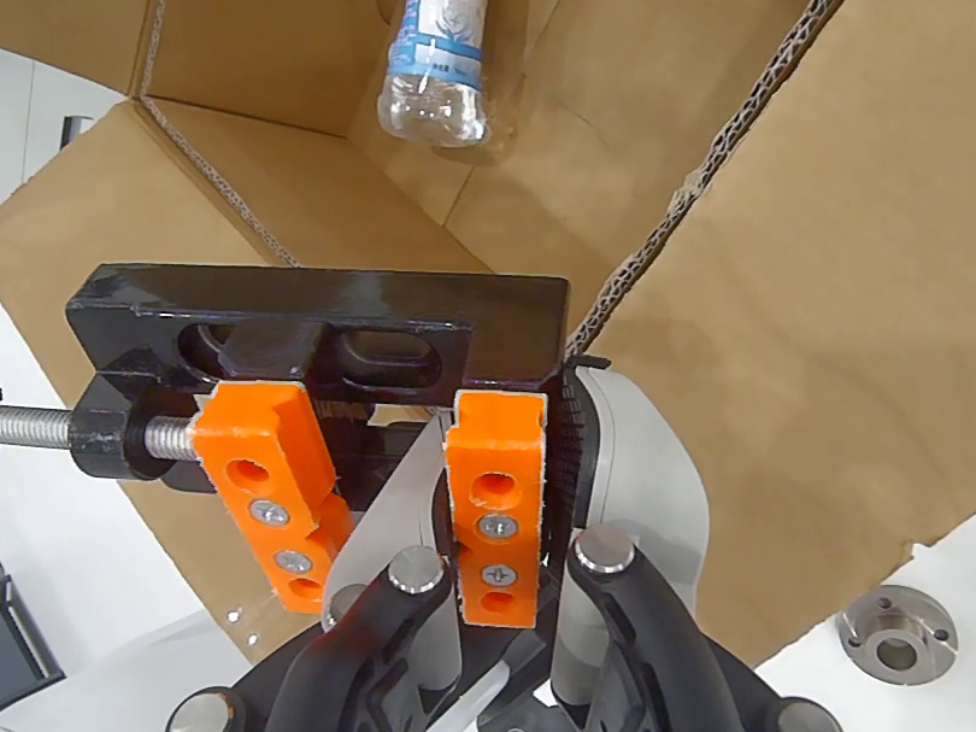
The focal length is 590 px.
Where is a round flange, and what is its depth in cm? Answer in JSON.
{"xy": [899, 633], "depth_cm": 28.7}
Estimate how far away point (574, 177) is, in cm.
35.5
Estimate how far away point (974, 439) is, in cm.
15.8
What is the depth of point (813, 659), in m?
0.334
